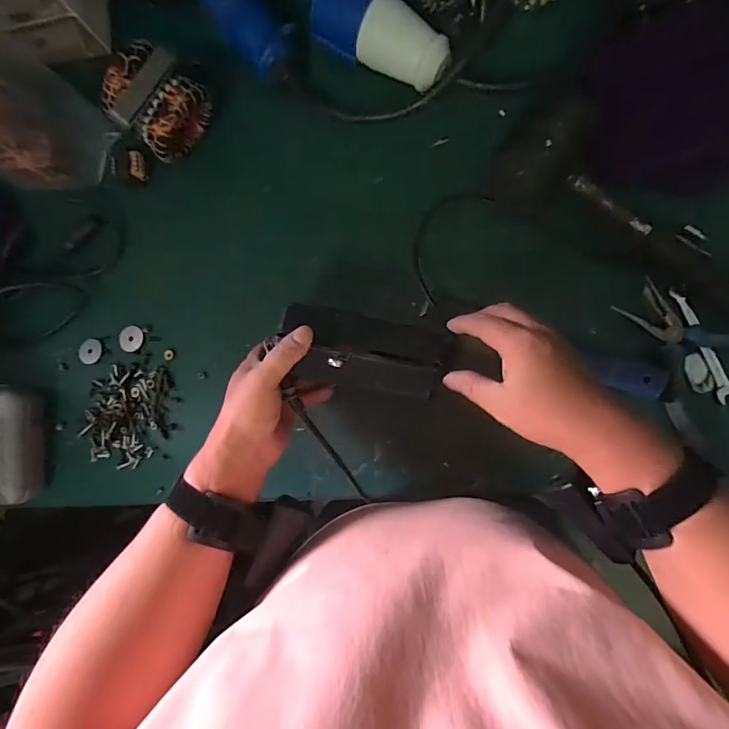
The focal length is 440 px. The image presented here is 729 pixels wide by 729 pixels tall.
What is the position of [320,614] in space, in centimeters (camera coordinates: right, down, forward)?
(-2.5, 14.3, 24.7)

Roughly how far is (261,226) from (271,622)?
0.382m

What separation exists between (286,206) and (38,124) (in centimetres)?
28.1

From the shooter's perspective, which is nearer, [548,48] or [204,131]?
[548,48]

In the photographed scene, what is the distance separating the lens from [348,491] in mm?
455

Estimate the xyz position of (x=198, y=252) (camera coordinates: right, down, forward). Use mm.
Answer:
(-184, -124, 488)

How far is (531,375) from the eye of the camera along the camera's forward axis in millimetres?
291

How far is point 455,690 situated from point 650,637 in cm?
11.5

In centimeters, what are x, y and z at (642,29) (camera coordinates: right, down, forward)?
(25.5, -30.6, 40.5)

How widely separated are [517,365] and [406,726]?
0.211 meters

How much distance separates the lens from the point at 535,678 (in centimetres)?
19.8

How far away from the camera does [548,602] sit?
242 mm

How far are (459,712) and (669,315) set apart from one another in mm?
377

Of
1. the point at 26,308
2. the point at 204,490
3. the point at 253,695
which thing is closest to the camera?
the point at 253,695

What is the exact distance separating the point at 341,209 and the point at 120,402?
1.061 feet

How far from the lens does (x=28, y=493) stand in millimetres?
474

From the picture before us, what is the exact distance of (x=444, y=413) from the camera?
44.2 cm

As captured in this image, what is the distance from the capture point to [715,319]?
40.6cm

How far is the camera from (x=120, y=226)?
0.498 metres

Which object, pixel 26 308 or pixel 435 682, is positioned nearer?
pixel 435 682

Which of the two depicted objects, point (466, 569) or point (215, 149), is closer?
point (466, 569)

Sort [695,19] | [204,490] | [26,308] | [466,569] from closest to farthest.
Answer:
[466,569] < [204,490] < [695,19] < [26,308]

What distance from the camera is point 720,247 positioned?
16.01 inches
